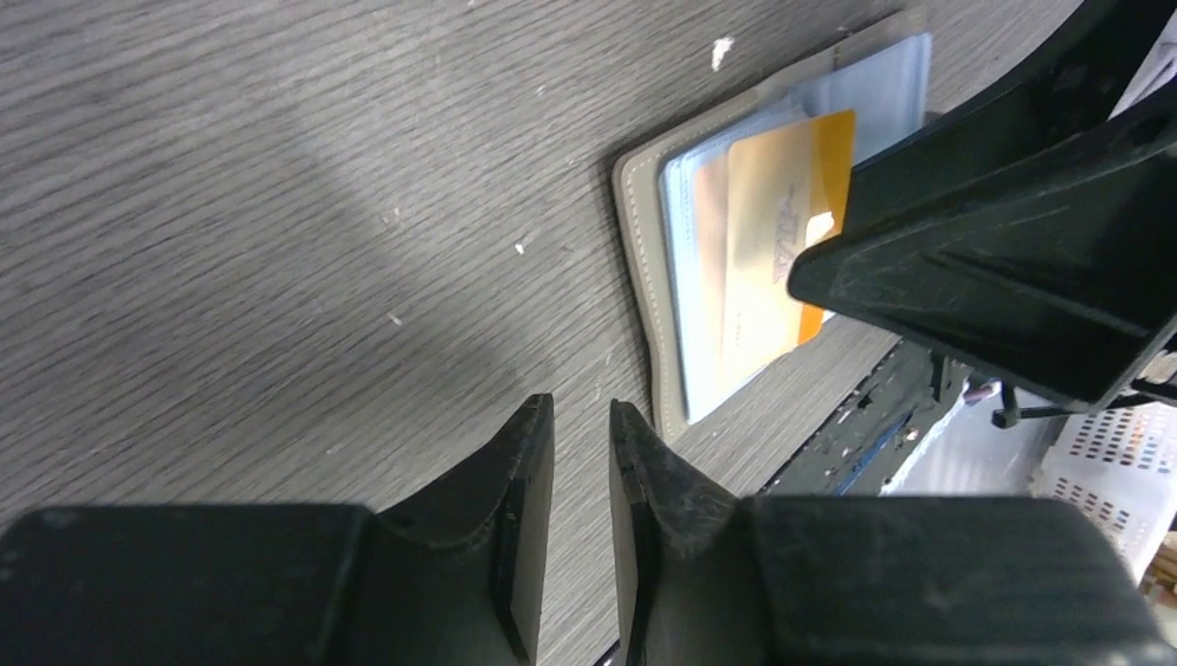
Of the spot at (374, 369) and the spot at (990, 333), the spot at (374, 369) is lower.
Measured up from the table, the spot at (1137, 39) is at eight centimetres.
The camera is twelve centimetres above the table.
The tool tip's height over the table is two centimetres.
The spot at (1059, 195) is eight centimetres above the table.
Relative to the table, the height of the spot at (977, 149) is five centimetres.
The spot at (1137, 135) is nine centimetres above the table.
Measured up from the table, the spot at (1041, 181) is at eight centimetres.
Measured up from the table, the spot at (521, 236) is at zero centimetres.
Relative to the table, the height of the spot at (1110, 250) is nine centimetres.
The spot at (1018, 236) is eight centimetres above the table.
